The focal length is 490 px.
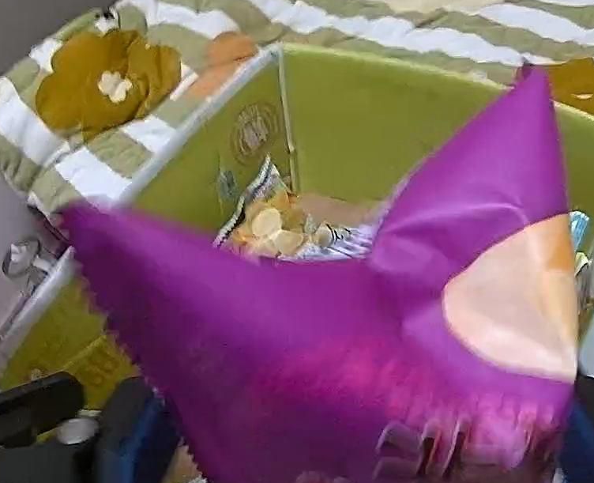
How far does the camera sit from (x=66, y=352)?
275 mm

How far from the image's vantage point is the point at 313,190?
0.409 m

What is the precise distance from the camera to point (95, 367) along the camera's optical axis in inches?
11.53

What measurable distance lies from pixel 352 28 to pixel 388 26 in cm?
7.4

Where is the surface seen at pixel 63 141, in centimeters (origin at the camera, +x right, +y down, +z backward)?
(-48.0, -19.2, -89.0)

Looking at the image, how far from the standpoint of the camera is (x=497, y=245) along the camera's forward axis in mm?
95

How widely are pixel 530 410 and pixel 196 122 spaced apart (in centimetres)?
27.9

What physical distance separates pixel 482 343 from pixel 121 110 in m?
0.942

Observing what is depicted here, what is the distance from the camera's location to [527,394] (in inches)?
3.46

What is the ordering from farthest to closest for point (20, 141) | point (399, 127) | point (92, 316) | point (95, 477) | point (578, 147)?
1. point (20, 141)
2. point (399, 127)
3. point (92, 316)
4. point (578, 147)
5. point (95, 477)

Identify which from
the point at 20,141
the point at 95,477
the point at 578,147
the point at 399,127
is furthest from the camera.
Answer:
the point at 20,141

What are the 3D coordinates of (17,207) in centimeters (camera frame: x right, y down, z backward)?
(-78.3, -7.8, -118.9)

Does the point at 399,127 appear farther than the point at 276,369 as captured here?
Yes

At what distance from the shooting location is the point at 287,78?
0.353 meters

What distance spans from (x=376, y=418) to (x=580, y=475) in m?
0.047

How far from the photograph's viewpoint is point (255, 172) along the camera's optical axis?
1.202 ft

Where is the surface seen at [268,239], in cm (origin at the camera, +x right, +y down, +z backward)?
(-1.8, -0.1, -30.7)

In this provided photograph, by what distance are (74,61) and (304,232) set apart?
32.76 inches

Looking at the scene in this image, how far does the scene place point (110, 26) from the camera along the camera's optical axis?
950mm

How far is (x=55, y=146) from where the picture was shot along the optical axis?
88.7cm

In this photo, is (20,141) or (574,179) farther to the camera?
(20,141)

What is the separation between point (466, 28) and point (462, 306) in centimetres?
90.4

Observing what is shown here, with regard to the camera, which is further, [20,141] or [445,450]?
[20,141]
